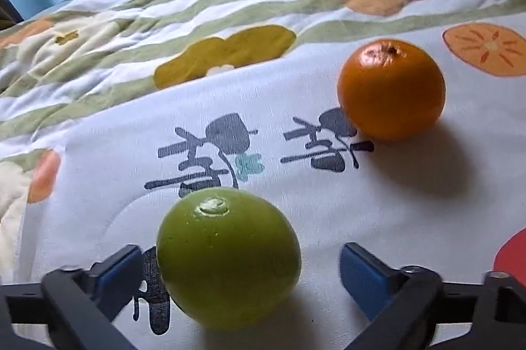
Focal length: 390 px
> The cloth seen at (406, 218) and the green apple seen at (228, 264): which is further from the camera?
The cloth.
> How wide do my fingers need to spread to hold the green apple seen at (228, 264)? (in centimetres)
5.2 centimetres.
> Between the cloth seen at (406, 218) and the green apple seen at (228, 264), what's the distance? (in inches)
3.9 inches.
